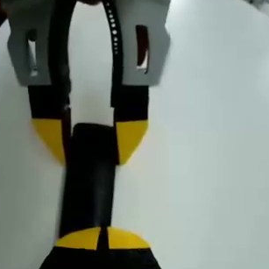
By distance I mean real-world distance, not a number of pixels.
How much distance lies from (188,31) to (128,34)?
0.22 m

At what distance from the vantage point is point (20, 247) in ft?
0.37

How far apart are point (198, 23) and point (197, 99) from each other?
0.18 metres

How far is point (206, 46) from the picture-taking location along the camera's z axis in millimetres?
250

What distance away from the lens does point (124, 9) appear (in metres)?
0.08

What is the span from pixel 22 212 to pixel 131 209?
92 millimetres

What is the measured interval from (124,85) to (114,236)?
0.08 m

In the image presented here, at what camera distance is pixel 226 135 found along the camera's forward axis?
0.629ft

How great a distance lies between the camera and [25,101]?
161 millimetres

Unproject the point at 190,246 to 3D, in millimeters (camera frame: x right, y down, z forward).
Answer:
(55, 100, 141)

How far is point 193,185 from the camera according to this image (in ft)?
0.54

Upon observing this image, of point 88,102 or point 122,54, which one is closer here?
point 122,54

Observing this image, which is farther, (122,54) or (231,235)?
(231,235)

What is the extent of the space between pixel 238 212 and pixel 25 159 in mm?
217

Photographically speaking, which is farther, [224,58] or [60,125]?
[224,58]

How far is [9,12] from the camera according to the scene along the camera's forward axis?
66 millimetres

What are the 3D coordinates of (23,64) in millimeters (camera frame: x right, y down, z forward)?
(-63, -42, 89)

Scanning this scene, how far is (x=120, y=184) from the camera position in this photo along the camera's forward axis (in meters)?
0.15

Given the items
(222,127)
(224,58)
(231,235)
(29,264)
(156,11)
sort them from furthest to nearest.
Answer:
(224,58)
(222,127)
(231,235)
(29,264)
(156,11)

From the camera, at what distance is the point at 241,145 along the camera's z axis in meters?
0.19

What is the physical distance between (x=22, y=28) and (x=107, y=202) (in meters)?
0.13

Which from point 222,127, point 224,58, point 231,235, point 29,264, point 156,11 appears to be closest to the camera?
point 156,11

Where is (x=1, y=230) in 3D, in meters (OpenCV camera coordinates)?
(-0.109, 0.083, 0.112)
